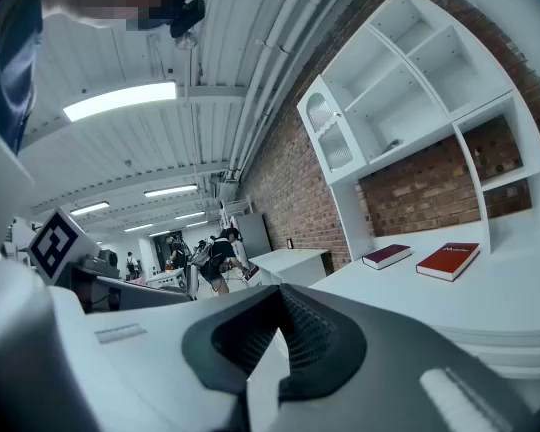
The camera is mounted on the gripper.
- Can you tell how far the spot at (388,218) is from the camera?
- ~83.2 centimetres.
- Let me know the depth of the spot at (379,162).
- ~60.0 centimetres.
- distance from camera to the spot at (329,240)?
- ~140.9 centimetres.
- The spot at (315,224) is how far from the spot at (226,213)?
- ~226.9 centimetres.
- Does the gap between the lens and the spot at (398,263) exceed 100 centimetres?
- Nope.
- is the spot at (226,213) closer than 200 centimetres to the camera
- Nope.
